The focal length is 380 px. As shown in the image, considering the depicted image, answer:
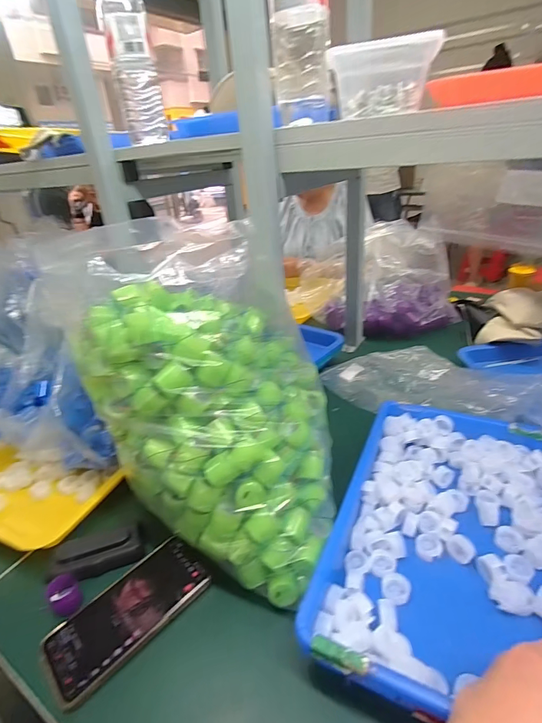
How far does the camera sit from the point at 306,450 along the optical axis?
0.428 meters

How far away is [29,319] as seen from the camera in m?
0.670

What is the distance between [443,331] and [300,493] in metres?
0.688

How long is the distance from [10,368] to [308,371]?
0.521 metres

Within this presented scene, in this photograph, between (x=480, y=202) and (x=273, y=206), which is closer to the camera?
(x=273, y=206)

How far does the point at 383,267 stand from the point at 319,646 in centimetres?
80.7

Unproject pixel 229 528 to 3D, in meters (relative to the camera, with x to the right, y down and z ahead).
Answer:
(-0.042, 0.169, 0.388)

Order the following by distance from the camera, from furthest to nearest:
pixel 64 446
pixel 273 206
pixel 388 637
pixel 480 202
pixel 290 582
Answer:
pixel 480 202 → pixel 64 446 → pixel 273 206 → pixel 290 582 → pixel 388 637

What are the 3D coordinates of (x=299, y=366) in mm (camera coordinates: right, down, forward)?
(37, 7, 498)

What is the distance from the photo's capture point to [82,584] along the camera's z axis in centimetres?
43.4

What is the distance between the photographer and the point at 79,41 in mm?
536

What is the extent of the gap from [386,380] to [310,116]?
44.9cm

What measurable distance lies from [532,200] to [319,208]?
0.853 m

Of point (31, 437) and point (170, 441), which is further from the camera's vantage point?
point (31, 437)

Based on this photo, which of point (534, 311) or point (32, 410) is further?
point (534, 311)

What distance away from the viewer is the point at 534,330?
75.3 cm

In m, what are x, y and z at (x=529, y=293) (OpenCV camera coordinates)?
(0.511, -0.134, 0.756)

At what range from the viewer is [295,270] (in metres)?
1.172

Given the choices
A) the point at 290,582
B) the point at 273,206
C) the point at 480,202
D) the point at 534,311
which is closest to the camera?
the point at 290,582

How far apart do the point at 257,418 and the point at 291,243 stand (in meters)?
1.188

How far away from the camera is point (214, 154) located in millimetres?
680

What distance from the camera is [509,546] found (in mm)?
426

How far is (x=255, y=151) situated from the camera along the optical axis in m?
0.451
